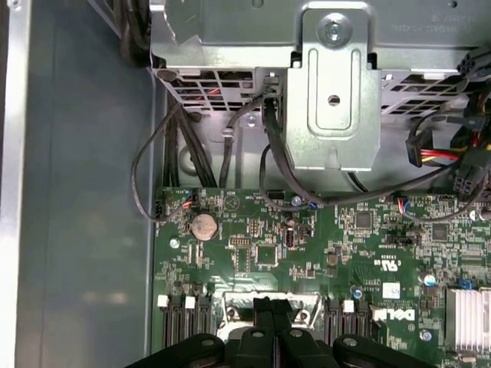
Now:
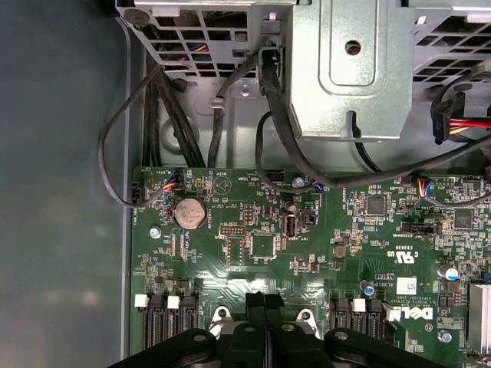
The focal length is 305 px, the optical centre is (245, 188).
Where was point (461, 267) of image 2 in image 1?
[439, 274]
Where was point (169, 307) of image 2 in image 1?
[186, 306]
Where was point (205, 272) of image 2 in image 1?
[216, 277]
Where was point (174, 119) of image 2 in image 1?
[191, 146]
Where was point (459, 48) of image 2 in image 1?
[425, 93]
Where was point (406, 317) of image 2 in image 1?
[392, 318]
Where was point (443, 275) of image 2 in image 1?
[423, 281]
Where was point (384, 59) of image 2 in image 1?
[358, 109]
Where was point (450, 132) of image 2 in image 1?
[422, 160]
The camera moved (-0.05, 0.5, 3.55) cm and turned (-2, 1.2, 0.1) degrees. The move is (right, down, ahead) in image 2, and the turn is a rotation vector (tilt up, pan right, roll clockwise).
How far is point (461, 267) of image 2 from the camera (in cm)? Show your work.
In image 1: (439, 274)
Lens distortion: small
Without the rotation = (439, 274) rotated by (2, -1.2, -0.1) degrees = (429, 261)
Parallax in x = 429 - 461 = -32 px
Pixels from centre = 429 - 245 = 184 px
Depth = (focal length * move right - pixels from centre * move ahead) / parallax = (305 * (-0.05) - 184 * 3.55) / (-32) = (-15.25 - 653.2) / (-32) = -668.45 / (-32) = 20.9 cm
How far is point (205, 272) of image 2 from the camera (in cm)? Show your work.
In image 1: (216, 277)
Lens distortion: small
Without the rotation = (216, 277) rotated by (2, -1.2, -0.1) degrees = (210, 266)
Parallax in y = 266 - 272 = -6 px, too small to triangulate
Depth by eye ~ 20.3 cm
